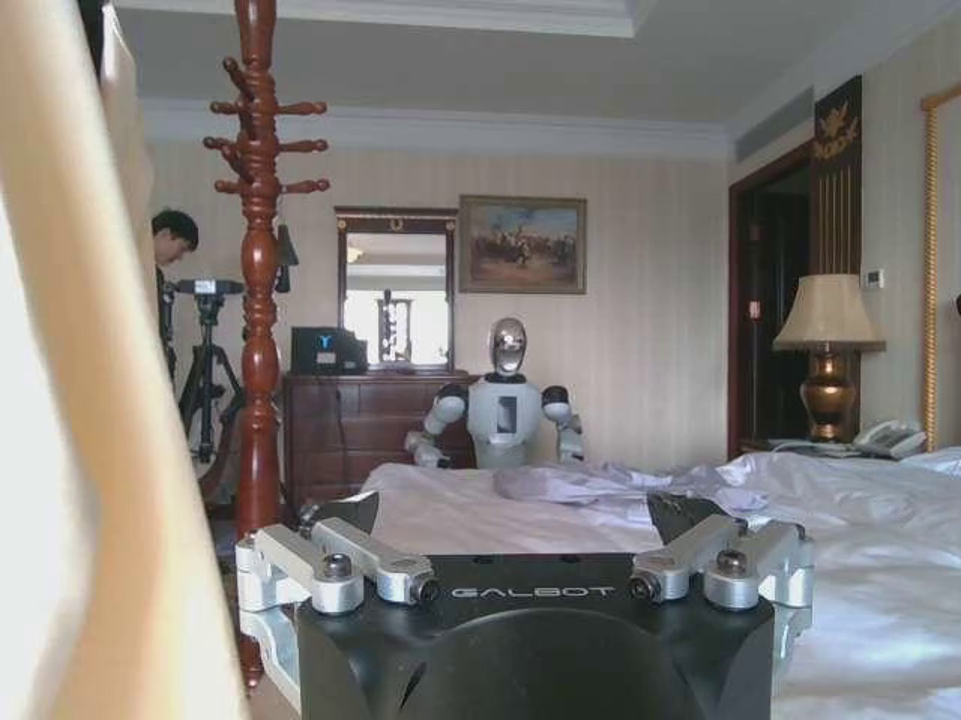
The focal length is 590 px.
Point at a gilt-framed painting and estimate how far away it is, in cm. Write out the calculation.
Pixel: (521, 243)
Opposite edges: (456, 244), (584, 246)
Span in pixels = √((584 - 456)² + (246 - 244)²) = 128 px
True span ≈ 81.4 cm
Depth = focal length · true span / span in pixels = 590 · 81.4 / 128 = 375.2 cm
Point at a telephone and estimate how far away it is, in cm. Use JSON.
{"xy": [889, 438], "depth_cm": 222.7}
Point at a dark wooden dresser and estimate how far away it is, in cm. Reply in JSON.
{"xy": [338, 429], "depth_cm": 315.6}
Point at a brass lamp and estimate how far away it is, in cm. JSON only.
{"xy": [826, 353], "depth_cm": 255.4}
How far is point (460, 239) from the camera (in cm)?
369.6
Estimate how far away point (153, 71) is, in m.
3.117
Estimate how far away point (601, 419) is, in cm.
382.1
